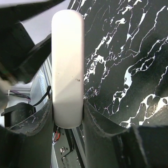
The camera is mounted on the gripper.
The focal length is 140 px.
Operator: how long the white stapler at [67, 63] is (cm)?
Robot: The true length of the white stapler at [67, 63], not its pixel size, is 10.1 cm.
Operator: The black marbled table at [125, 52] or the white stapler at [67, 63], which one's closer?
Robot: Between the white stapler at [67, 63] and the black marbled table at [125, 52], the one more in the foreground is the white stapler.
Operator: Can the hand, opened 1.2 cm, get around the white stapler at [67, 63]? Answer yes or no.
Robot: No
